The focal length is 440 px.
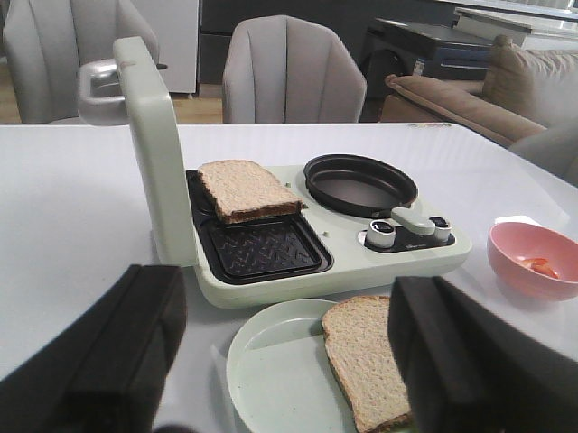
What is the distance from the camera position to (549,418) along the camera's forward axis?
0.210 feet

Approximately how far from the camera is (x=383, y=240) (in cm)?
51.9

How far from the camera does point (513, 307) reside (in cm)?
55.6

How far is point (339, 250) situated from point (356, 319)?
8.3 centimetres

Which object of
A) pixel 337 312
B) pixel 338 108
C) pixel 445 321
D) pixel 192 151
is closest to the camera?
pixel 445 321

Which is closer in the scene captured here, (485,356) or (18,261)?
(485,356)

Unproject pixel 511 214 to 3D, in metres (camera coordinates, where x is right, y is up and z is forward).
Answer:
(0.388, -0.031, 0.782)

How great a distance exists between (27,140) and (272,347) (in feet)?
1.977

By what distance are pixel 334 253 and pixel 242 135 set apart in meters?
0.489

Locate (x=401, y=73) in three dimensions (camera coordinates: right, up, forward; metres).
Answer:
(0.568, 0.625, 2.260)

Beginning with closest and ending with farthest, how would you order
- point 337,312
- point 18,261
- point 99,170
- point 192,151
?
point 337,312
point 18,261
point 99,170
point 192,151

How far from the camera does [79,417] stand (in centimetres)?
7.0

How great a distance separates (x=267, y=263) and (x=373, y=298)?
12.1 cm

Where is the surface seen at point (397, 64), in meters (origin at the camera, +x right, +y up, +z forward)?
(0.556, 0.680, 2.290)

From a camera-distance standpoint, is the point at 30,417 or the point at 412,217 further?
the point at 412,217

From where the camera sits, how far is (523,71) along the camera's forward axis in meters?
1.830

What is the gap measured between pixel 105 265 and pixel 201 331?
155 mm

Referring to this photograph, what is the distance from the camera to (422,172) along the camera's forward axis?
0.891 meters

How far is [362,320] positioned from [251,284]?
12.4 cm

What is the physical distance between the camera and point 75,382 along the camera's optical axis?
70 mm

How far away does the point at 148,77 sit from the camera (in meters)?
0.362

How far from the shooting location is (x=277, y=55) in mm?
1451

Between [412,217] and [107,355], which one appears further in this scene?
[412,217]
